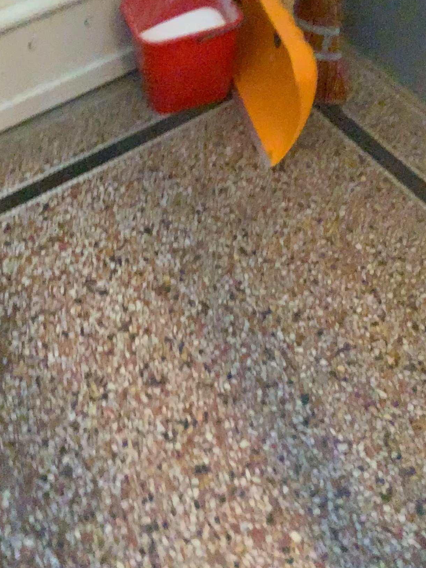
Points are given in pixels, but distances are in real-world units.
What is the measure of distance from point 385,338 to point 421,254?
26 cm

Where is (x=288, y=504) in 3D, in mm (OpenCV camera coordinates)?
(146, 428, 1106)

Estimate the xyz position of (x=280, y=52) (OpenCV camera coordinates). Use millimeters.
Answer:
(185, -638, 1512)

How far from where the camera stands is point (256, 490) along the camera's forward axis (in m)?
1.12

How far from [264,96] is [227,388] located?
84 centimetres

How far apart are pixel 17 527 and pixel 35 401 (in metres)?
0.25

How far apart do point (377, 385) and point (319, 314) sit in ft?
0.67

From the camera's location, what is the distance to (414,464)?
114cm

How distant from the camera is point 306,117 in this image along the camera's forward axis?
1.64 m

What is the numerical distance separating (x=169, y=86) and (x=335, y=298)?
0.76 metres

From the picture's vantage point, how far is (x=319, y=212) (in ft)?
4.81

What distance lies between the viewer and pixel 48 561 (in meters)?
1.05

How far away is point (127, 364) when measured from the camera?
4.11 feet

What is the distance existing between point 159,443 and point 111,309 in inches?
13.3

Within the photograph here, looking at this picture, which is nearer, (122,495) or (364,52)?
(122,495)

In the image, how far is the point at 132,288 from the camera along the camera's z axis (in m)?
1.35

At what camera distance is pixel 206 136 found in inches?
63.2

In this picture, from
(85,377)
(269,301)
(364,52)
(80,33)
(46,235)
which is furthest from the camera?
(364,52)

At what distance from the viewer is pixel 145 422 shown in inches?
46.7

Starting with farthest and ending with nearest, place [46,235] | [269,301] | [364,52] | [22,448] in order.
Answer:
[364,52] > [46,235] > [269,301] > [22,448]

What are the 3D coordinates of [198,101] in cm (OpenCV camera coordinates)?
(-4, -54, 162)

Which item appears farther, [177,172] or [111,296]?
[177,172]

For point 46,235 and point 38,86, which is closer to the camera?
point 46,235
